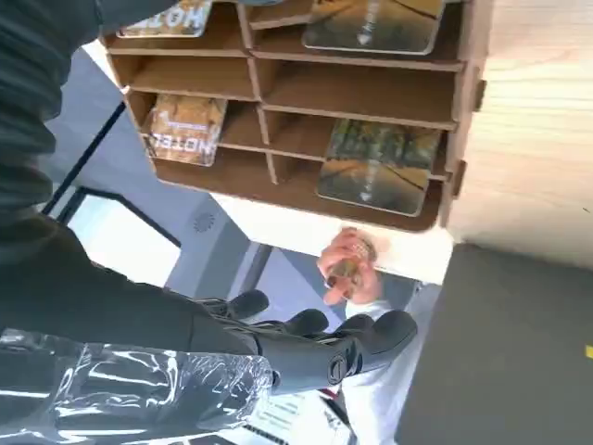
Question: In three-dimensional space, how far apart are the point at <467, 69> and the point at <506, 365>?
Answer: about 12.1 inches

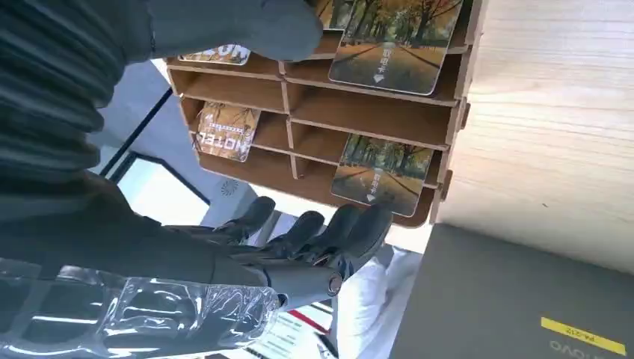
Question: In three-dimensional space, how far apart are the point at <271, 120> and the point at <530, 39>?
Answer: about 7.0 inches

